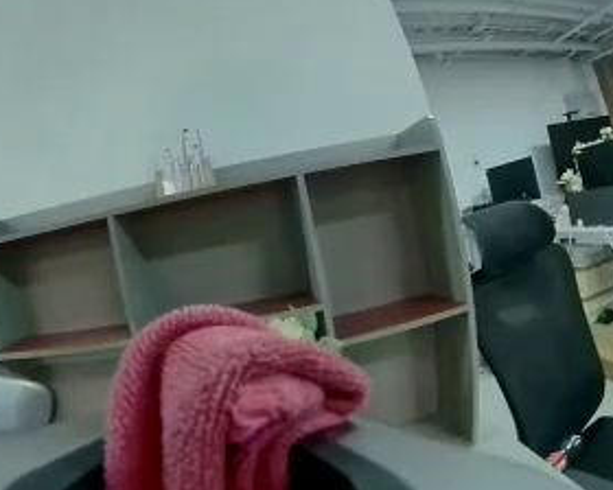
in the picture how much farther away point 421,25 is than point 220,243 2533 mm.
depth from camera for point 428,386 728 mm.
In terms of distance from the camera, does point 463,156 exceed point 97,178? (Y/N) Y.
Let me know whether point 1,97 is farther from the camera than 220 mm. (Y/N) Y.
Depth to point 373,149, please. 685 mm.
I want to know how far point 428,386 is from point 421,25. 3678 mm.
